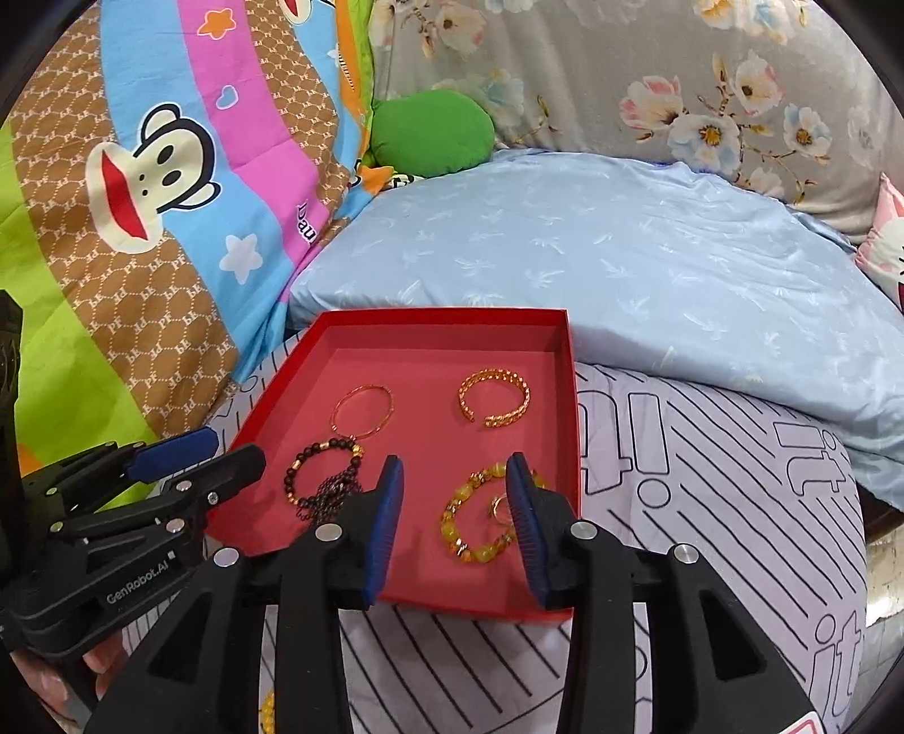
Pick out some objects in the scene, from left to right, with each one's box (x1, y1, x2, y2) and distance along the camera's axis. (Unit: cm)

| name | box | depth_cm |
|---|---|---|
| red square tray | [208, 308, 580, 622] | 33.7 |
| black bead bracelet | [284, 438, 364, 525] | 22.9 |
| green pillow | [371, 89, 494, 178] | 72.8 |
| gold bangle | [458, 368, 531, 427] | 29.8 |

